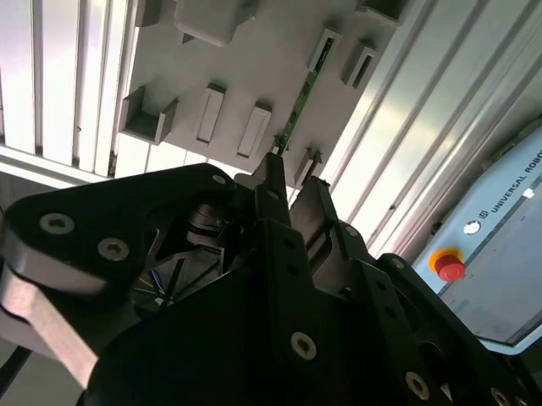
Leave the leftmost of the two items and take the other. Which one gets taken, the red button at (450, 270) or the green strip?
the red button
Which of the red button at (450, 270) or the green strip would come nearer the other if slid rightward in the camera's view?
the green strip
